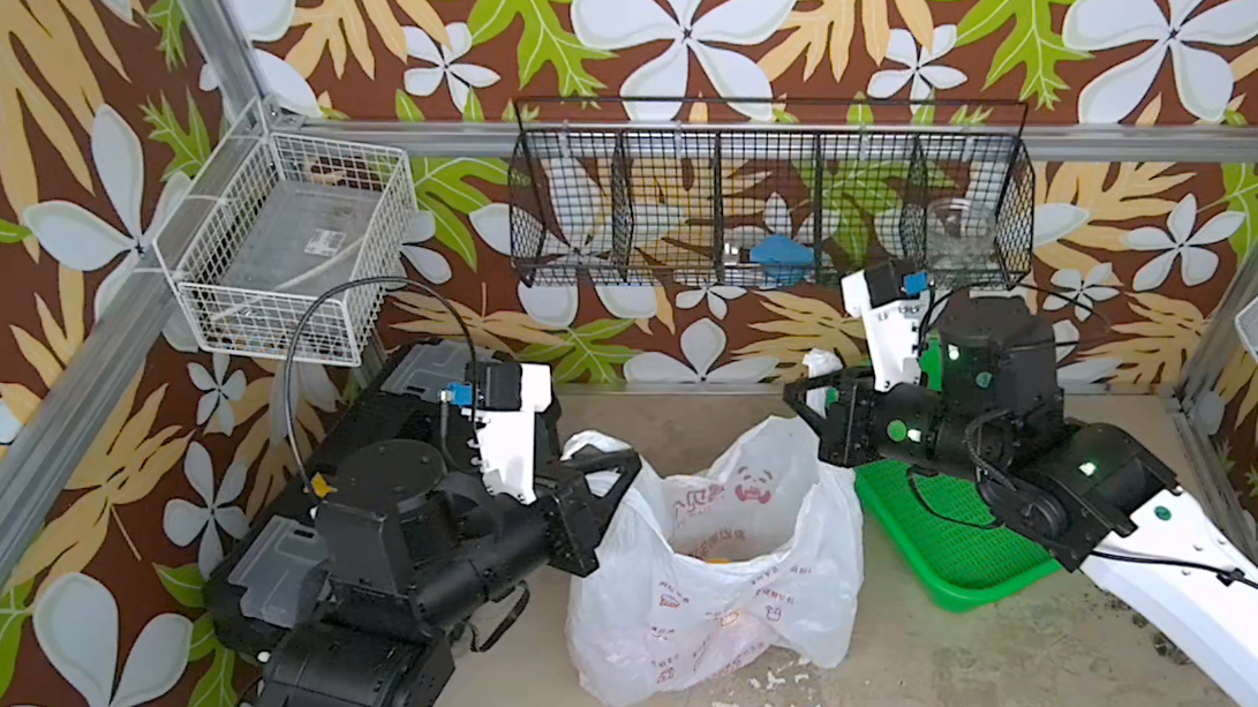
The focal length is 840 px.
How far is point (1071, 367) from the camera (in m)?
1.247
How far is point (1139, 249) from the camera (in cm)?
109.1
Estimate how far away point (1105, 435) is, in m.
0.528
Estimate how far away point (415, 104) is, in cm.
93.7
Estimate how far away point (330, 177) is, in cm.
95.3
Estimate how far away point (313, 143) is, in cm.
92.0
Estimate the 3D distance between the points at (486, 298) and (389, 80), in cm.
30.5
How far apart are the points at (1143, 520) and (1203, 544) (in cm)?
3.5
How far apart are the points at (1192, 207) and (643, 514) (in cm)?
81.9
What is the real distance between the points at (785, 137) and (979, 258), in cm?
26.6
